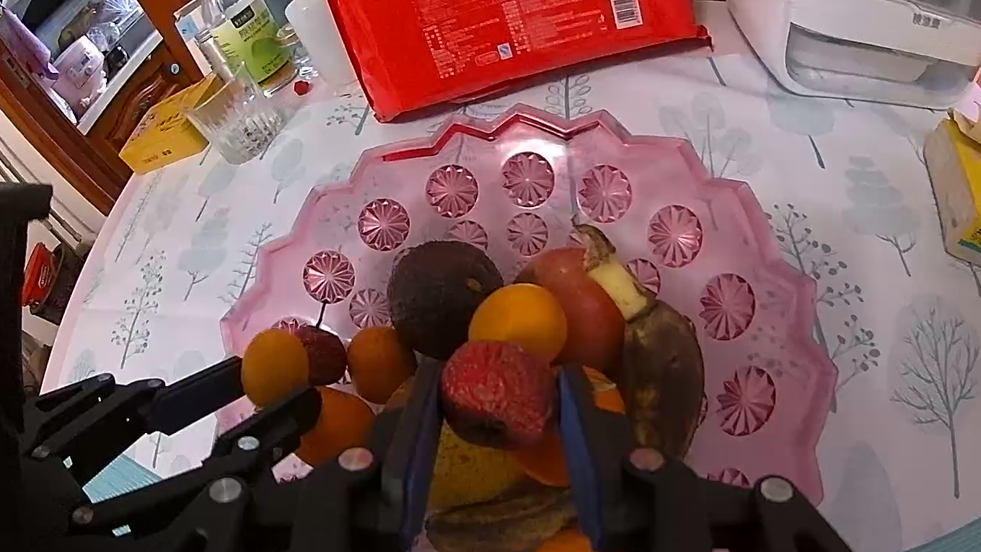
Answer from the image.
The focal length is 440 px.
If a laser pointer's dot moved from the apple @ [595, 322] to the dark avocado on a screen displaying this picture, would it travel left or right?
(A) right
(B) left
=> (B) left
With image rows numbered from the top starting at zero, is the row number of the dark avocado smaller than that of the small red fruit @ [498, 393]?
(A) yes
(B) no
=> (A) yes
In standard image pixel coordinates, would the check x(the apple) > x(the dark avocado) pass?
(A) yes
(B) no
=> (A) yes
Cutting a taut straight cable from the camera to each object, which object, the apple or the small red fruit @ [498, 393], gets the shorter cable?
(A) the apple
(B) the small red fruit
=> (B) the small red fruit
